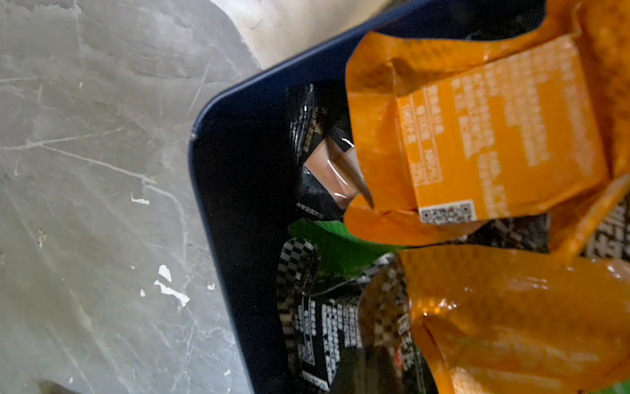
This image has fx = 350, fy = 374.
Work out how far pixel (351, 149) is from the camera's viewpoint. Use a full sentence. -> The estimated depth of pixel (351, 149) from the camera is 10.9 cm.
Estimate the true distance between pixel (490, 70) and pixel (351, 149). Use a full sentence. -> From pixel (490, 70) to pixel (351, 149) it is 4.6 cm.
Not the pixel distance, the real one: how far is pixel (383, 234) from pixel (383, 370)? Use a full sentence. -> Pixel (383, 234) and pixel (383, 370) sit about 3.1 cm from each other.
